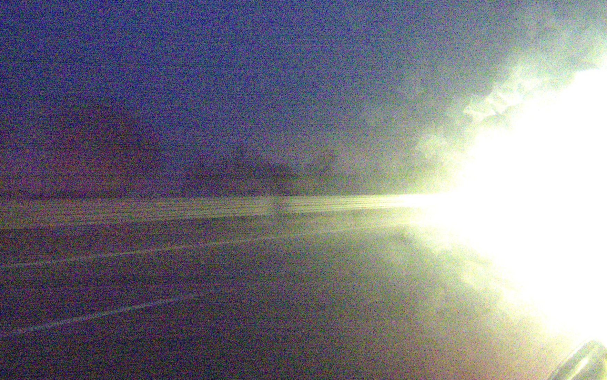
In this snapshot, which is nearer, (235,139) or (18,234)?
(235,139)

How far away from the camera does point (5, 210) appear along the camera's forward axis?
29.2 ft

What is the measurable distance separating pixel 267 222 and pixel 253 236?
3766mm

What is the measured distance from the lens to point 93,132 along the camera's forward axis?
46.1 m

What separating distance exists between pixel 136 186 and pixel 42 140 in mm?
3395

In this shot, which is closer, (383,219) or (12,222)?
(12,222)

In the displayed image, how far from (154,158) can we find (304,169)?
5264 centimetres

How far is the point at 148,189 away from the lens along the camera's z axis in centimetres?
1394

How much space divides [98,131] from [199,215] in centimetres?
4636

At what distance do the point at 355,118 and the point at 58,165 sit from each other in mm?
12758

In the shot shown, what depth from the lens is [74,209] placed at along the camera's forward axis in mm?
9852

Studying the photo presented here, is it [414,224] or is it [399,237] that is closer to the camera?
[399,237]

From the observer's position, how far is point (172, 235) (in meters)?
10.9

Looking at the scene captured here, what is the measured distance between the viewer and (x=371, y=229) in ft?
40.2

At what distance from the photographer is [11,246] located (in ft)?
28.6

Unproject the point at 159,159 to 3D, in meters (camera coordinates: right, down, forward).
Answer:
(-27.19, -5.49, 64.58)

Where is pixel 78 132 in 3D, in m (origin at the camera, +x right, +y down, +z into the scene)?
(-30.34, -7.52, 46.15)

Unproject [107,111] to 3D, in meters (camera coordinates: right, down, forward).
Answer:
(-27.32, -10.46, 47.72)

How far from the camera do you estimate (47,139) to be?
12041 millimetres

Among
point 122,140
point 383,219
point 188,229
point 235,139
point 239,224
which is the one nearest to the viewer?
point 235,139

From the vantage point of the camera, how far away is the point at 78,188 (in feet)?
40.7

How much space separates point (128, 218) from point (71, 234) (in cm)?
152

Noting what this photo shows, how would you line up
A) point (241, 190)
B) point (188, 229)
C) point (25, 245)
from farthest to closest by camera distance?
point (241, 190) → point (188, 229) → point (25, 245)
